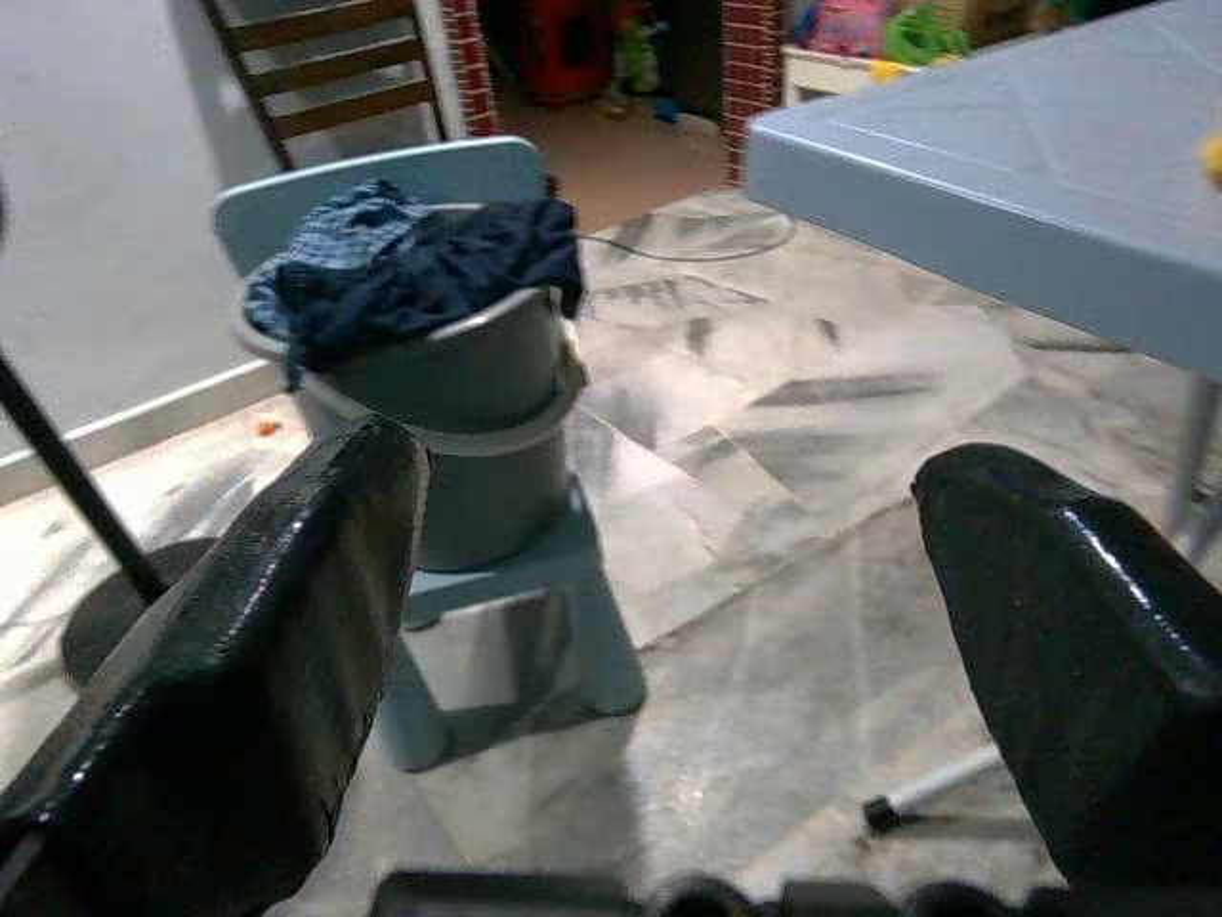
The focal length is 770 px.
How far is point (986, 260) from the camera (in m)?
0.36
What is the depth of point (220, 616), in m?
0.06
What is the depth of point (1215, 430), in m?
0.67
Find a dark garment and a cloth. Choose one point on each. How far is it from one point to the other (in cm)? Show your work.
Dark garment: at (461, 266), depth ≈ 71.9 cm
Cloth: at (363, 224), depth ≈ 78.8 cm
Offset across the image ≈ 12.9 cm
Depth offset = 78.8 - 71.9 = 6.9 cm
Total distance = √(offset across the image² + depth offset²) = √(12.9² + 6.9²) = 14.6 cm
